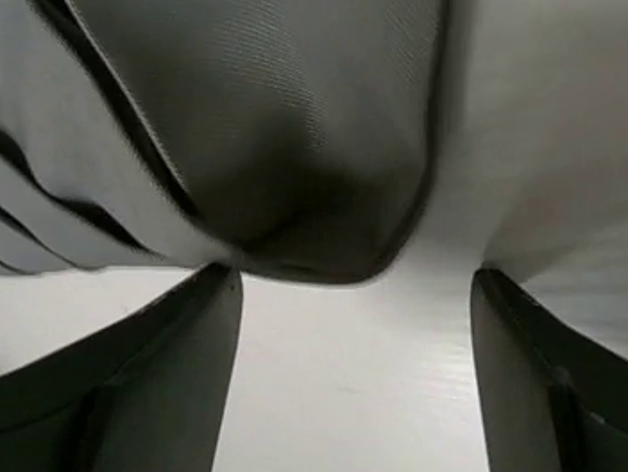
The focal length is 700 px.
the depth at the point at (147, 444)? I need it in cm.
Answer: 9.7
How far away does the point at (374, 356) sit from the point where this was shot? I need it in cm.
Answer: 21.4
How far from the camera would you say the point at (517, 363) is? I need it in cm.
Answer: 10.2
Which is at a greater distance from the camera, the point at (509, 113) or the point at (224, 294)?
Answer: point at (224, 294)
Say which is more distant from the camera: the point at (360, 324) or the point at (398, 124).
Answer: point at (360, 324)
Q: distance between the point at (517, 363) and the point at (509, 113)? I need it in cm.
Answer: 4.3
